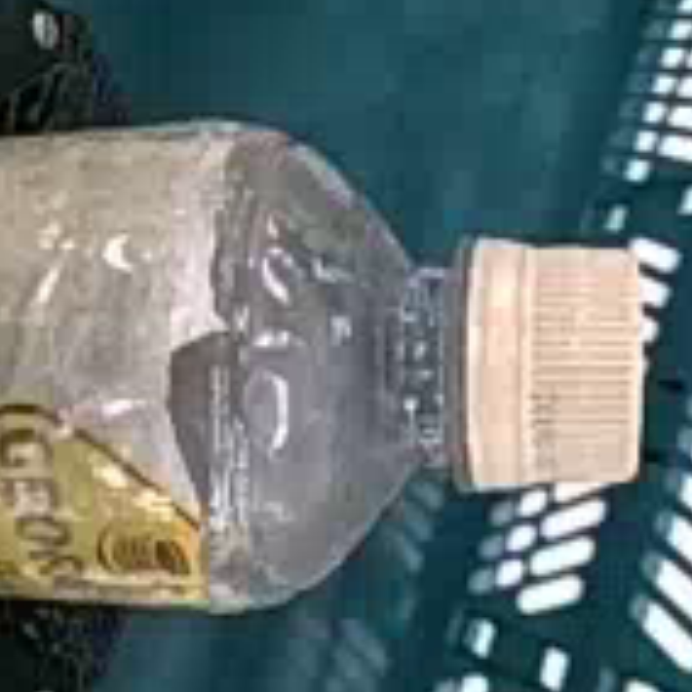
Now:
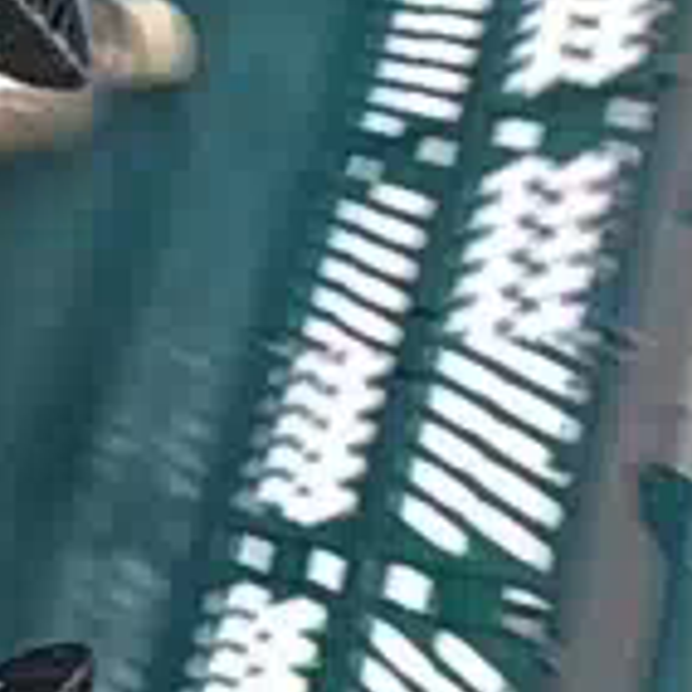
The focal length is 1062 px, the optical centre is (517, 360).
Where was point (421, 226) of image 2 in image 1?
[670, 284]
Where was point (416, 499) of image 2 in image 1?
[658, 604]
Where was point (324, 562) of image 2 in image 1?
[554, 663]
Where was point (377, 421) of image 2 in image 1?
[612, 505]
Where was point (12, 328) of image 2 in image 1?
hidden
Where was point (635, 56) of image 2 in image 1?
out of view
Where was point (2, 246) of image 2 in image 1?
hidden
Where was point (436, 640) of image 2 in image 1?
out of view
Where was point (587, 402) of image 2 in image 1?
out of view
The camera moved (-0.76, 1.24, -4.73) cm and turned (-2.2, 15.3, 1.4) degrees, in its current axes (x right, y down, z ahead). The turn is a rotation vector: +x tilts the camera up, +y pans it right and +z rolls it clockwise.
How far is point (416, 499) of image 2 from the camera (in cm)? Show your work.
Match in image 1: (658, 604)
Lens distortion: small
Without the rotation = (658, 604) rotated by (2.2, -15.3, -1.4) degrees = (378, 561)
Parallax in y = 561 - 499 = 62 px
Pixels from centre = 561 - 360 = 201 px
Depth = (focal length * move down - pixels from centre * move ahead) / parallax = (1062 * 1.24 - 201 * (-4.73)) / 62 = (1316.88 - (-950.73)) / 62 = 2267.61 / 62 = 36.6 cm
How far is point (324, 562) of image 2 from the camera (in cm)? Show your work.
Match in image 1: (554, 663)
Lens distortion: small
Without the rotation = (554, 663) rotated by (2.2, -15.3, -1.4) degrees = (274, 629)
Parallax in y = 629 - 562 = 67 px
Pixels from centre = 629 - 360 = 269 px
Depth = (focal length * move down - pixels from centre * move ahead) / parallax = (1062 * 1.24 - 269 * (-4.73)) / 67 = (1316.88 - (-1272.37)) / 67 = 2589.25 / 67 = 38.6 cm
